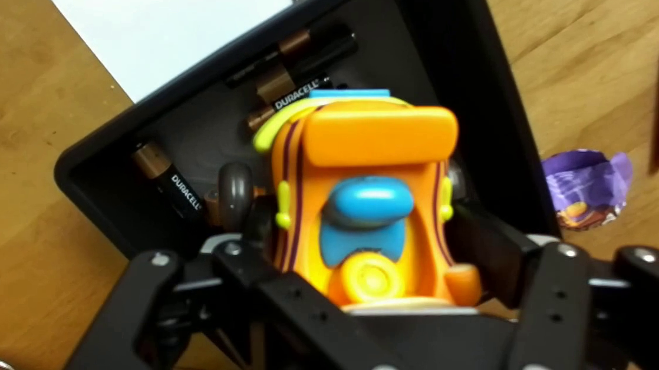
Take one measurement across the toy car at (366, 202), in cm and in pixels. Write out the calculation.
Physical size ≈ 6.2 cm
Edges: (275, 215), (451, 190)
Size in pixels = √((451 − 275)² + (215 − 190)²) = 178 px
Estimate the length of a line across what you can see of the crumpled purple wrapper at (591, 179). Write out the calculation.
Physical size ≈ 4.1 cm
Edges: (582, 149), (604, 223)
Size in pixels = √((604 − 582)² + (223 − 149)²) = 77 px
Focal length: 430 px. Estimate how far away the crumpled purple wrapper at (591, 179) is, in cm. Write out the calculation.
Depth = focal length × physical size ÷ size in pixels = 430 × 4.1 ÷ 77 = 22.9 cm
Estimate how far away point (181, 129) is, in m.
0.21
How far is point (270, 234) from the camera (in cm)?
14.0
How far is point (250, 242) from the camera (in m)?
0.13
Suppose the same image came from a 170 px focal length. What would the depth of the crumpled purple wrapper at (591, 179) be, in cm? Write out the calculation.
Depth = focal length × physical size ÷ size in pixels = 170 × 4.1 ÷ 77 = 9.1 cm
